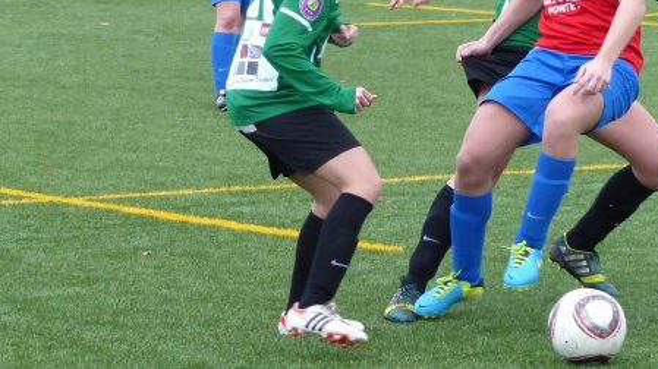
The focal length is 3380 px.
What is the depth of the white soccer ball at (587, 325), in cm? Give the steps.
Opposite edges: (547, 325), (627, 325)
Real span ≈ 24.9 cm
Span in the image = 627 - 547 = 80 px
Distance from the camera = focal length · real span / span in the image = 3380 · 24.9 / 80 = 1052.0 cm
